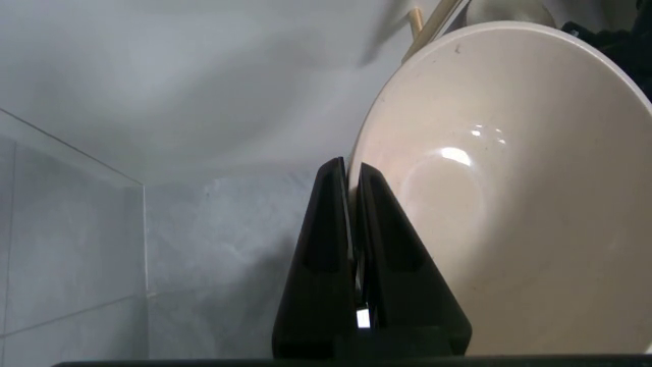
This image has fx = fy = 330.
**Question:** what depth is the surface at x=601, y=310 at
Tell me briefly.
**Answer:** The camera sees the surface at x=601, y=310 at a depth of 0.139 m.

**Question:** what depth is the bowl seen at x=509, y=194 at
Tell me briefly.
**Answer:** The camera sees the bowl seen at x=509, y=194 at a depth of 0.173 m.

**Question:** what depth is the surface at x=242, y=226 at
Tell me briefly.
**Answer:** The camera sees the surface at x=242, y=226 at a depth of 0.741 m.

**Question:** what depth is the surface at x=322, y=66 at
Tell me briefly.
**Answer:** The camera sees the surface at x=322, y=66 at a depth of 0.312 m.

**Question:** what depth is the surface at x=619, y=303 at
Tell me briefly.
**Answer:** The camera sees the surface at x=619, y=303 at a depth of 0.136 m.

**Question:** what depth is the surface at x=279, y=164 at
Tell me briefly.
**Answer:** The camera sees the surface at x=279, y=164 at a depth of 0.622 m.

